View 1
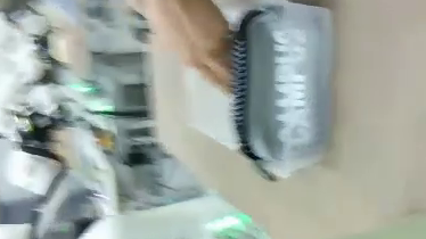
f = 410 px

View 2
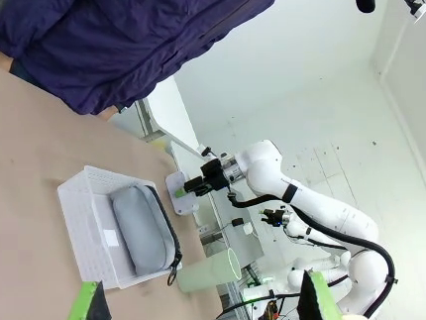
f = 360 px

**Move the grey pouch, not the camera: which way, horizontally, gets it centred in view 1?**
left

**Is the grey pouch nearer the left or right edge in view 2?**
left

